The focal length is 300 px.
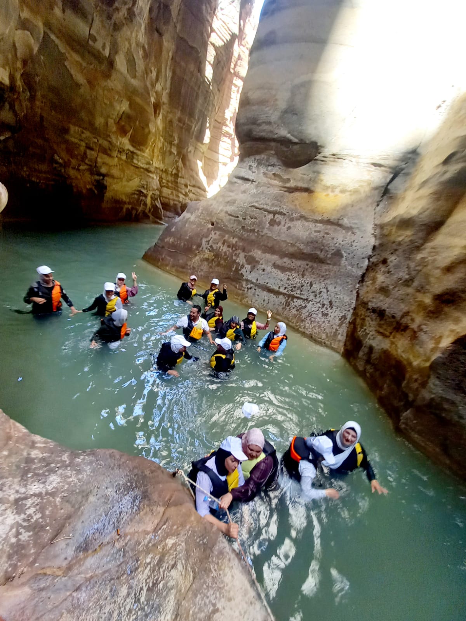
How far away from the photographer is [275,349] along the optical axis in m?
6.88

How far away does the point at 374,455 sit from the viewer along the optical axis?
4.73 m

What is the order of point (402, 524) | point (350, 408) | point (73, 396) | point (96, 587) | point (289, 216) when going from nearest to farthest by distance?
point (96, 587) → point (402, 524) → point (73, 396) → point (350, 408) → point (289, 216)

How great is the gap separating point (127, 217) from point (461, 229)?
16.4 metres

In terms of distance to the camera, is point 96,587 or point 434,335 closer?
point 96,587

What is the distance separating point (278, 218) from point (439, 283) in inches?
215

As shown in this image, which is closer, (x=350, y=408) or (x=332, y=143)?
(x=350, y=408)

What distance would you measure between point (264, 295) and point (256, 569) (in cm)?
688

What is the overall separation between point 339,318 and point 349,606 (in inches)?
234

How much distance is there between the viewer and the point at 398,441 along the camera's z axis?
197 inches

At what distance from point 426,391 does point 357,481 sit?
182 centimetres

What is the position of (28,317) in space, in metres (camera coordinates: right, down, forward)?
(-4.22, 0.14, 6.25)

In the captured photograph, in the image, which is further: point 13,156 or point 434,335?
point 13,156

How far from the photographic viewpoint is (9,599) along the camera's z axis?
1.77 metres

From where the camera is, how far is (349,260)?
8305 millimetres

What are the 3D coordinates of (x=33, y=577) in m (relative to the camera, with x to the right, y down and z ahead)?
(-1.28, 1.72, 1.95)

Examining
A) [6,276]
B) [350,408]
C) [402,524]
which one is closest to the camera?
[402,524]

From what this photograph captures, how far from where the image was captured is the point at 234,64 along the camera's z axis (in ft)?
99.3

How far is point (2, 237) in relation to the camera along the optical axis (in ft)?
33.2

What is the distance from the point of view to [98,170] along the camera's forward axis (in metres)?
14.4

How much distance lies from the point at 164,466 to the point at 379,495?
290cm

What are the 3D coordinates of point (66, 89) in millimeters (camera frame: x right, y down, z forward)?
(-6344, -8426, 11523)

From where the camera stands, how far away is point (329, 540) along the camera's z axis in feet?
11.3
